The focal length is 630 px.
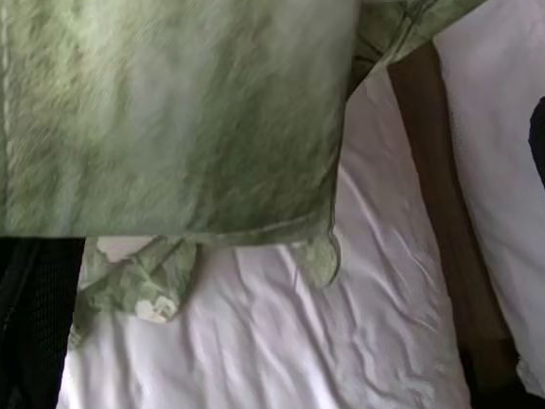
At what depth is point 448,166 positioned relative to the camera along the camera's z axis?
1.409 metres

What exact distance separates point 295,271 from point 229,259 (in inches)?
3.12

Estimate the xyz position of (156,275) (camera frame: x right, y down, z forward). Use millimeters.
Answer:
(-100, 60, 539)

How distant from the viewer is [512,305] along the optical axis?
1306 mm

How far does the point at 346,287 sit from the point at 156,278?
0.761 ft

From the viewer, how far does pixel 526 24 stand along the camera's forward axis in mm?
1210

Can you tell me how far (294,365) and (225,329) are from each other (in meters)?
0.084

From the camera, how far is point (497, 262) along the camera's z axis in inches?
52.00

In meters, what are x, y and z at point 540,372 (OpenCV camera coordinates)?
(0.532, 0.332, 1.280)

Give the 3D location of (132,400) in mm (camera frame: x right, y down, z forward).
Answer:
(-120, 165, 538)

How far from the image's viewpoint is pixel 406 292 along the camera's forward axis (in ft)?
2.398

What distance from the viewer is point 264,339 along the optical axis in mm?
619

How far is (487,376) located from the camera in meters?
1.548

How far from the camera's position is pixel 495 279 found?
1.334 m

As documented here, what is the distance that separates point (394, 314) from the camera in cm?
71.3

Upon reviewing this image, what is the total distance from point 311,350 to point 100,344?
0.711ft
